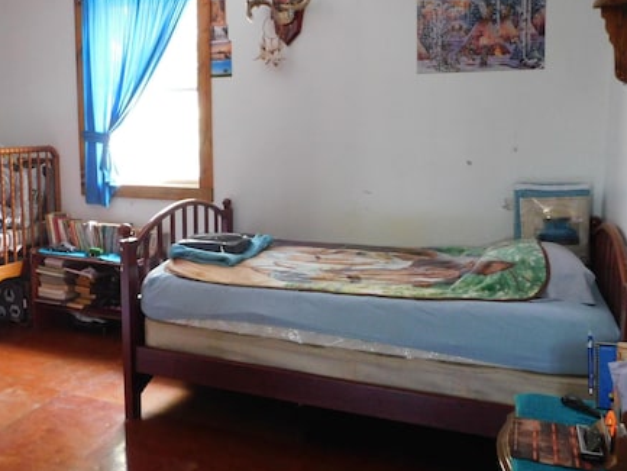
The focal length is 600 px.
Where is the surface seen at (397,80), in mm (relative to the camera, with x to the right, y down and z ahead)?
(451, -838, 3240)

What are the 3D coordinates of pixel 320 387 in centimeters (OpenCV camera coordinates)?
(2, 58, 236)

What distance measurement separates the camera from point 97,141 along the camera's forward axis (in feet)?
12.5

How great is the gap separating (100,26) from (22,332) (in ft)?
6.63

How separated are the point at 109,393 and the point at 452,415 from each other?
1.69 meters

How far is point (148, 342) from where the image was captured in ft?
8.72

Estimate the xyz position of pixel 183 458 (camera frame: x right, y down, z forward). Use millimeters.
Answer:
(-516, 875, 2397)

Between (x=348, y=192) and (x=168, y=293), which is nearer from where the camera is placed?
(x=168, y=293)

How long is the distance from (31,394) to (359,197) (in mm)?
1982

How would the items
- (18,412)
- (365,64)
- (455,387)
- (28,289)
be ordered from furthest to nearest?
(28,289), (365,64), (18,412), (455,387)

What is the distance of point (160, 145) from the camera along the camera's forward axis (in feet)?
12.7

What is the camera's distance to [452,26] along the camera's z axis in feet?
10.2

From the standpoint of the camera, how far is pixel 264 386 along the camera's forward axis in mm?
2440

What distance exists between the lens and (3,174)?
3.65 metres

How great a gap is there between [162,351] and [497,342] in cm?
137

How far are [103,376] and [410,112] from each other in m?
2.16

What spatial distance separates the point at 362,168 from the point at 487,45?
90 centimetres

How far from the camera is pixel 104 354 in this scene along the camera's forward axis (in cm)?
349

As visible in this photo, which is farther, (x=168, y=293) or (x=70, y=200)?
(x=70, y=200)

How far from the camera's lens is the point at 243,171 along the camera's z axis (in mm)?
3591

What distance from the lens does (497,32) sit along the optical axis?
3042mm

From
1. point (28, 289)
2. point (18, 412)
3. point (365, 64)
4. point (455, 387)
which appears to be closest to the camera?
point (455, 387)

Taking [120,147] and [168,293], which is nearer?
[168,293]
